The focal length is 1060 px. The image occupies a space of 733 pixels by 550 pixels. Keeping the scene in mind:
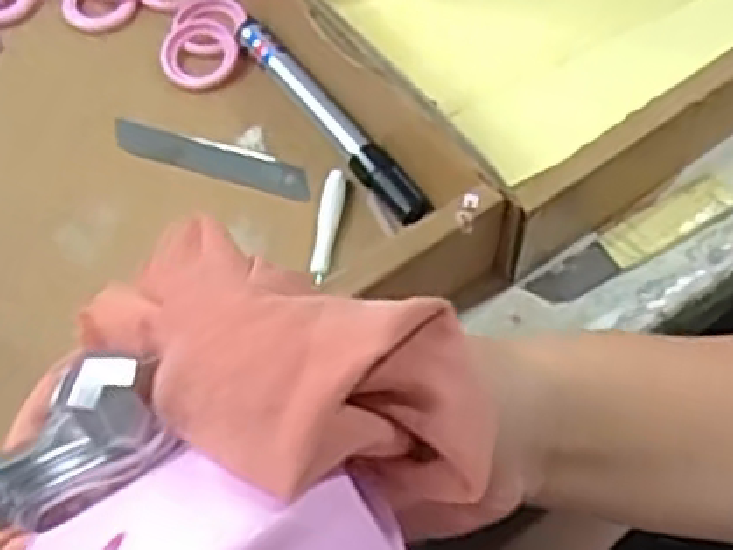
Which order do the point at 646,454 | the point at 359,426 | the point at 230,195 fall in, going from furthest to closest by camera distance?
1. the point at 230,195
2. the point at 646,454
3. the point at 359,426

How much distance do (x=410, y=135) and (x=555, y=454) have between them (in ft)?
0.585

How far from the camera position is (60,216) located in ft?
1.548

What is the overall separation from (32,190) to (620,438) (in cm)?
29.3

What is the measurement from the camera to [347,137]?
47.3 centimetres

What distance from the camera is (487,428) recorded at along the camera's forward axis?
233 millimetres

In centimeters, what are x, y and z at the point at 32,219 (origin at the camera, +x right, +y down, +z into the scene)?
(-15.0, -2.5, 47.1)

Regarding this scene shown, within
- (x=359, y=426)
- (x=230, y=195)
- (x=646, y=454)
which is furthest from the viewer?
(x=230, y=195)

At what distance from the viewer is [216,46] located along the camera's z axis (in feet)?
1.681

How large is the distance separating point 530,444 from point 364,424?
91 mm

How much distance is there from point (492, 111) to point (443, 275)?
123 millimetres

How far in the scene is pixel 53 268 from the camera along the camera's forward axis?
1.511 ft

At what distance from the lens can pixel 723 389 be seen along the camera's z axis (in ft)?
1.088

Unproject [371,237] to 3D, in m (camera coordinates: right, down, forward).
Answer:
(0.002, -0.017, 0.456)

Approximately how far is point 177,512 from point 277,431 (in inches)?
1.05

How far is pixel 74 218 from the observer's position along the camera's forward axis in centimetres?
47.1

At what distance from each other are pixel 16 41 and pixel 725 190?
348mm

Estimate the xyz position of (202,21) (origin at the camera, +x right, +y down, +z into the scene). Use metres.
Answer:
(-0.082, -0.126, 0.516)

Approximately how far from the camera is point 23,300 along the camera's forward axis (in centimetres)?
45.3

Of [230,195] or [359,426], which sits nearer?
[359,426]

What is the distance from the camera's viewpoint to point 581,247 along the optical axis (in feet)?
1.506
